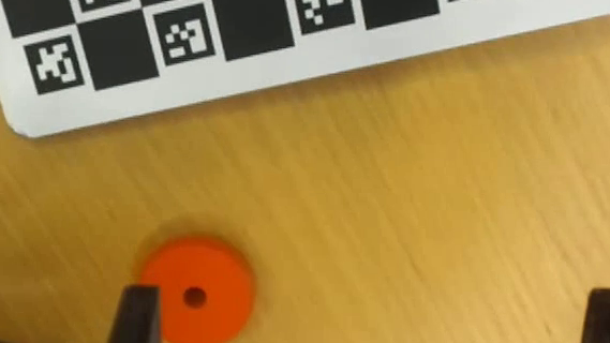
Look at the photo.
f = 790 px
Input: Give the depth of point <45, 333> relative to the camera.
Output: 0.258 m.
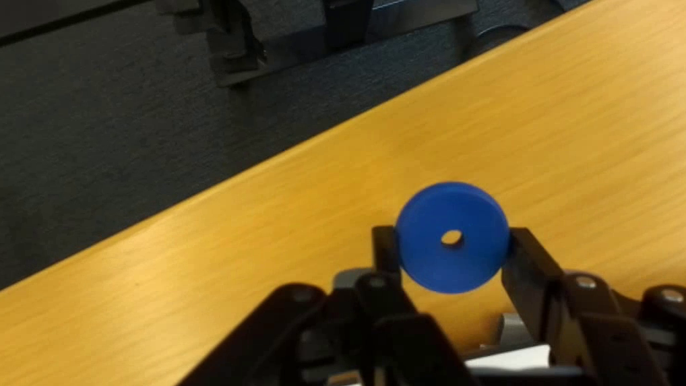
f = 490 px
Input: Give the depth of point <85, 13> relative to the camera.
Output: 0.259 m.
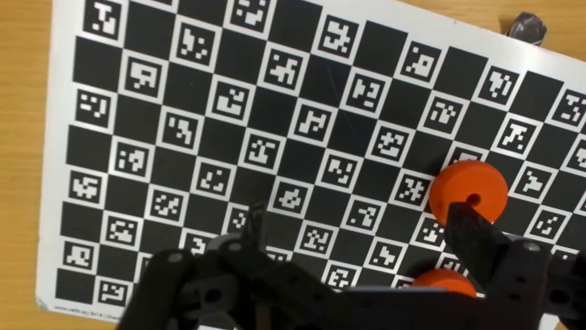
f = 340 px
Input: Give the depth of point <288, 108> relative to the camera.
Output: 0.159 m.
